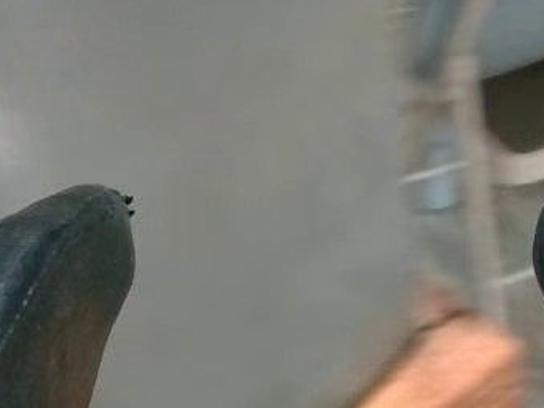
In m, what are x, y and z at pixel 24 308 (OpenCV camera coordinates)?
(-0.025, 0.011, 0.067)

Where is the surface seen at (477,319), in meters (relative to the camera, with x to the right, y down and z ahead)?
(0.252, 0.142, 0.794)

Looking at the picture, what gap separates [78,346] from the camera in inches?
3.24

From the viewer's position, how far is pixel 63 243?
0.077m

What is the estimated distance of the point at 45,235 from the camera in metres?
0.076

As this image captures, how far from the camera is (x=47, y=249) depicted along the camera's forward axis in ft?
0.244

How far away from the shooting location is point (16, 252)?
0.239ft

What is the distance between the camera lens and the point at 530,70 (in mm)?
827

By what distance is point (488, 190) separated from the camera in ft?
2.439

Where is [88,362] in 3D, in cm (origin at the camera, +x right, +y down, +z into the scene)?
(-2.4, 2.1, 8.7)

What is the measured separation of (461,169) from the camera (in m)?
0.728

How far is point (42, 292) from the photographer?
2.79 inches
